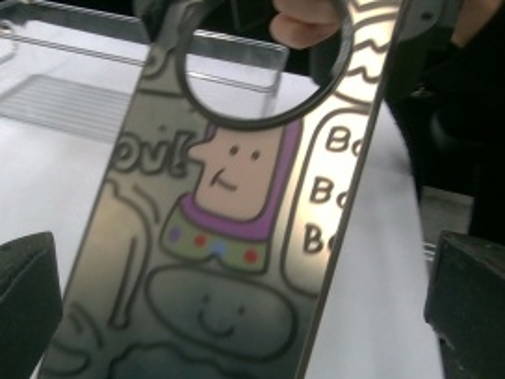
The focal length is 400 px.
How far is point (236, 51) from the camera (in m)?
0.349
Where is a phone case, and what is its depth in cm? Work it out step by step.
Position in the image: (177, 357)
Endpoints: (104, 179), (338, 245)
Apparent span = sqrt((338 - 104)^2 + (245 - 179)^2) = 243 px
Actual span: about 7.6 cm
Depth = focal length * actual span / apparent span = 400 * 7.6 / 243 = 12.5 cm
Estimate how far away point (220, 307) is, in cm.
11.4
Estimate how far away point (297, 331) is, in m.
0.106
